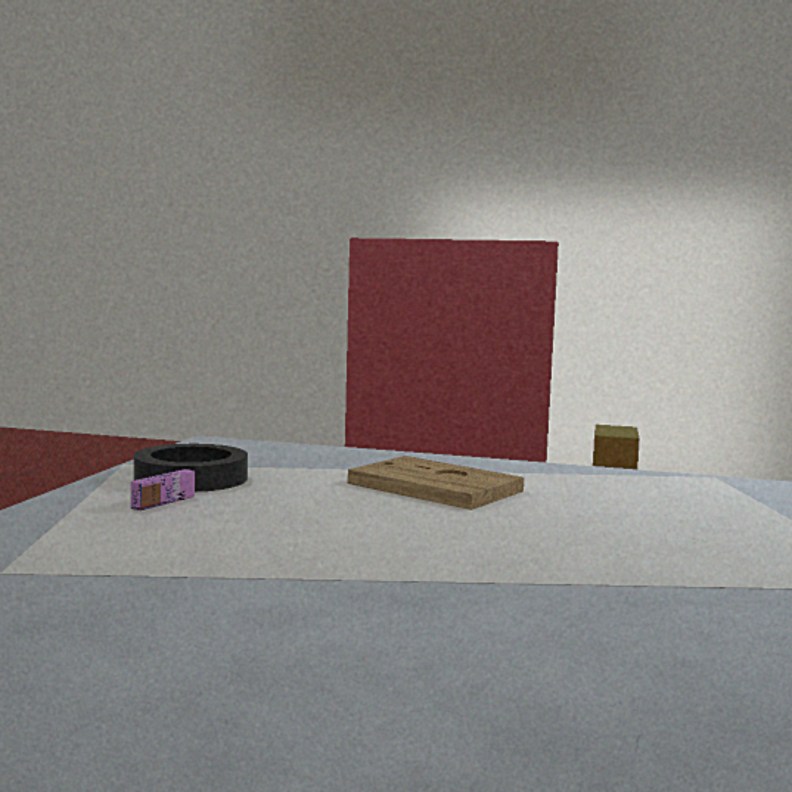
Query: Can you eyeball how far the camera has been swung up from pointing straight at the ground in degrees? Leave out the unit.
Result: 82
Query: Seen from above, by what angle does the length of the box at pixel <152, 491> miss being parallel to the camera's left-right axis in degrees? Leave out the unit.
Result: 57
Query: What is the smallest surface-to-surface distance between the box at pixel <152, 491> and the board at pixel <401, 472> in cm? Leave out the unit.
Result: 14.9
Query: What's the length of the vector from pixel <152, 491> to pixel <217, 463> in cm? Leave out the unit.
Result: 8.2
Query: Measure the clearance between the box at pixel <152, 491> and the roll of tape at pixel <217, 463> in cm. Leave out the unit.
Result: 1.0
